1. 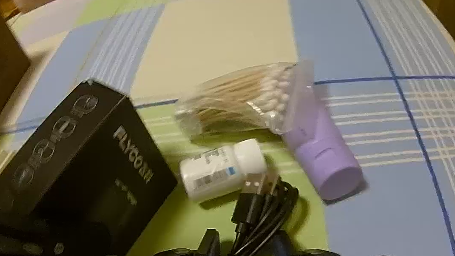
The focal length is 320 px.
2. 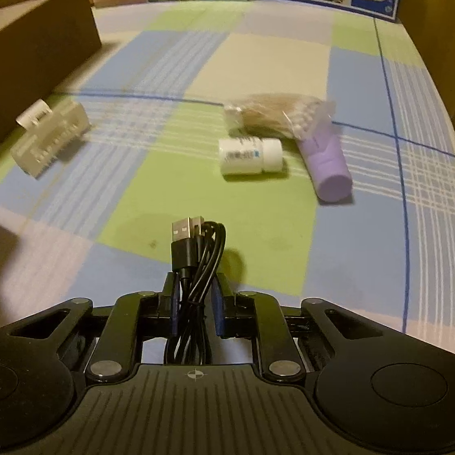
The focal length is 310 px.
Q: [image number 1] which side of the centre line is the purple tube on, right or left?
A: right
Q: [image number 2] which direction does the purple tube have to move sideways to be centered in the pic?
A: left
